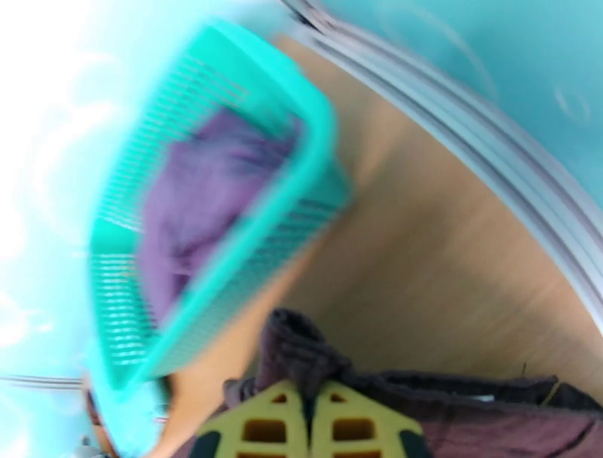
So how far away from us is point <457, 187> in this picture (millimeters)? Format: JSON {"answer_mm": 199}
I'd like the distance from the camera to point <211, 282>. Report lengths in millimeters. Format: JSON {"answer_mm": 171}
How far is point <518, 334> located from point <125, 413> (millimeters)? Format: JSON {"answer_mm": 567}
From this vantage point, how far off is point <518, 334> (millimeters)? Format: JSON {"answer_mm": 159}
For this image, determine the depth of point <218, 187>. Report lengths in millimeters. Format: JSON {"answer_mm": 195}
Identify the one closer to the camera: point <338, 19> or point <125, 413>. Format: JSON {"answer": "point <338, 19>"}
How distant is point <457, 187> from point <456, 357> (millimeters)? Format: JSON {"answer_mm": 115}
